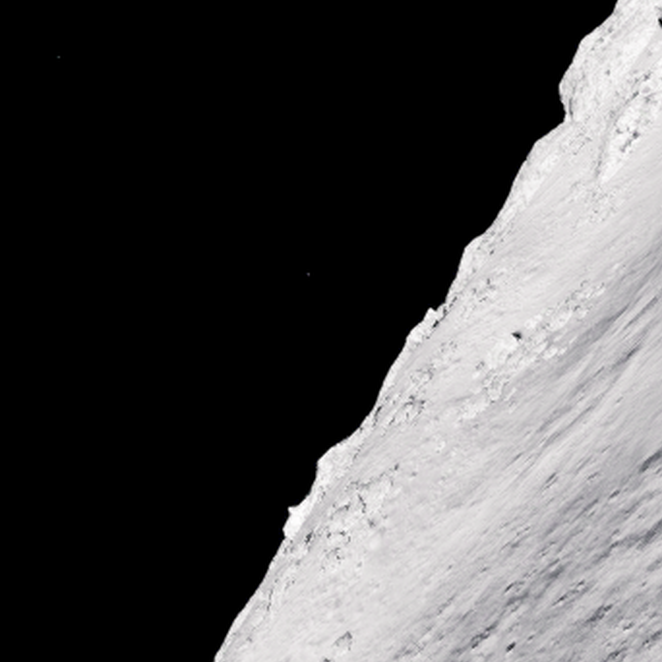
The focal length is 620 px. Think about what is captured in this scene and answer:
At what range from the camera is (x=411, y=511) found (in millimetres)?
32266

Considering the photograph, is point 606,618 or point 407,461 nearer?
point 606,618

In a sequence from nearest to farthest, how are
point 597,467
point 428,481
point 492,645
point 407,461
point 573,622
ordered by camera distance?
1. point 573,622
2. point 492,645
3. point 597,467
4. point 428,481
5. point 407,461

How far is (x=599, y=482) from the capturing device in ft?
53.4

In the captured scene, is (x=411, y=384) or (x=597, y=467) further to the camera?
(x=411, y=384)

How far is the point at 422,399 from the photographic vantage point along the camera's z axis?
4417cm

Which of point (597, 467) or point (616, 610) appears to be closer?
point (616, 610)

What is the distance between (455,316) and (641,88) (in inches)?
887

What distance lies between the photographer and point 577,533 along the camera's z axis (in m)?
15.3

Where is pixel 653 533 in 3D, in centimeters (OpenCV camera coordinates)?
(687, 429, 1190)

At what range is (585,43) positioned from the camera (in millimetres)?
66427

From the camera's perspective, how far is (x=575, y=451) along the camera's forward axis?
20.0 m

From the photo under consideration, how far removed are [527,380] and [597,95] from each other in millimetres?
41064

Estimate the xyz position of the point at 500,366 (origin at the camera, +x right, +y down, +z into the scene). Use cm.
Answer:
(1056, 231, 3678)

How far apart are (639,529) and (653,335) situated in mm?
10491

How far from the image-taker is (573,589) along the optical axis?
13.3 m

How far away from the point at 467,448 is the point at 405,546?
6139 millimetres

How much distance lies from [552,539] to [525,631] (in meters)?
3.34

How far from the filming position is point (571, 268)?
1562 inches

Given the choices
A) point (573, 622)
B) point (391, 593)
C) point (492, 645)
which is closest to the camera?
point (573, 622)

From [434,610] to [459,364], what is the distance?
22504 mm

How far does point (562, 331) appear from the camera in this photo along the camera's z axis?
3268 centimetres

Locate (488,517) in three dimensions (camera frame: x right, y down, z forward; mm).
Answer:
(6628, 7789, 24234)
